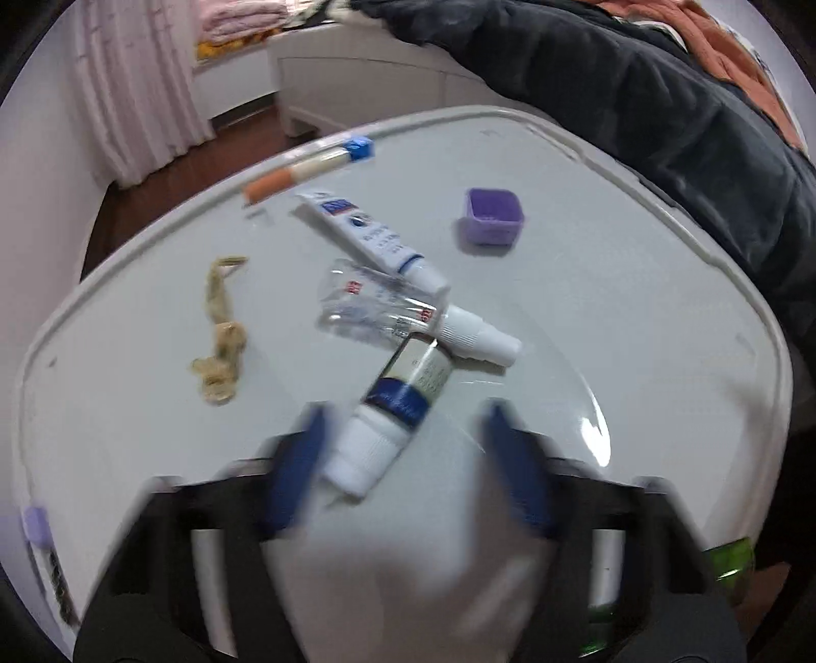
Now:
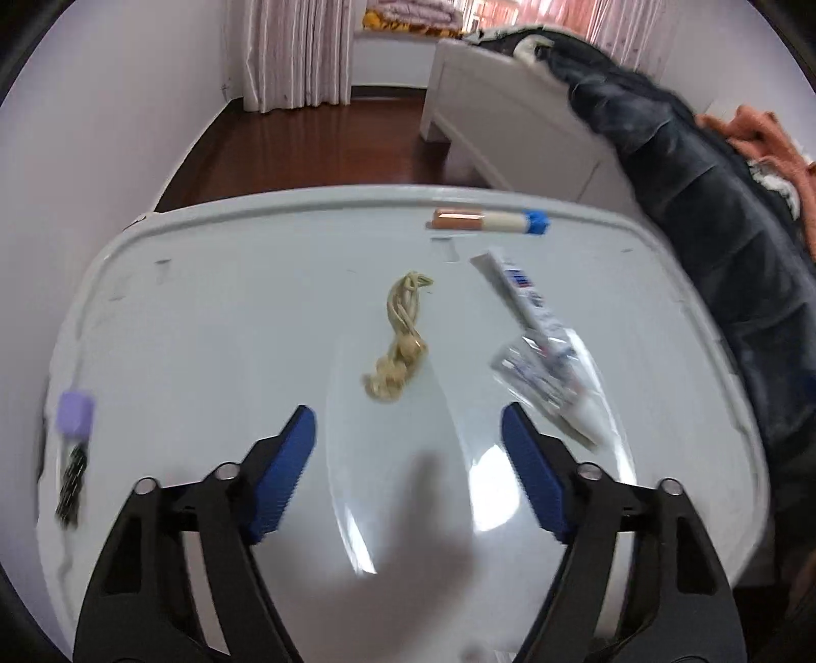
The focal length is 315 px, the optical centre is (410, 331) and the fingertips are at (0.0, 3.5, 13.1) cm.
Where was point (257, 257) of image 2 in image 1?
[106, 319]
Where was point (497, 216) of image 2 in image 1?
[310, 161]
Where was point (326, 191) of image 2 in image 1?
[158, 223]
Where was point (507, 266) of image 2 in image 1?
[322, 200]
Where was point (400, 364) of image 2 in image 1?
[219, 359]
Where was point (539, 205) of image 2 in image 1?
[364, 131]
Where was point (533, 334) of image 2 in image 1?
[367, 259]
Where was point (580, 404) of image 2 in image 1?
[444, 319]
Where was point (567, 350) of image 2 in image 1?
[409, 258]
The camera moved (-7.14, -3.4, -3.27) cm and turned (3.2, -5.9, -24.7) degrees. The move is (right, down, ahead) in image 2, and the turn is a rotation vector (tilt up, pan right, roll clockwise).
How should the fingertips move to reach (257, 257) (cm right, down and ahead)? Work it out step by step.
In image 1: (106, 319)
Lens distortion: too large to triangulate
Estimated depth ≈ 20.3 cm
Right of the camera ≈ -11.0 cm
Down from the camera ≈ -5.4 cm
Offset = (right, down, depth) - fingertips = (-11.0, -5.4, 20.3) - (0.0, 3.5, 13.1) = (-11.0, -8.9, 7.2) cm
Would the fingertips close on that exact spot? no
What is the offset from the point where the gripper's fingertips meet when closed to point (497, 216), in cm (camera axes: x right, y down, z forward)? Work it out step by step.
In image 1: (310, 161)
Lens distortion: too large to triangulate
Estimated depth ≈ 24.9 cm
Right of the camera ≈ 7.5 cm
Down from the camera ≈ -9.9 cm
Offset = (right, down, depth) - fingertips = (7.5, -9.9, 24.9) - (0.0, 3.5, 13.1) = (7.5, -13.4, 11.8) cm
Would the fingertips close on that exact spot? no
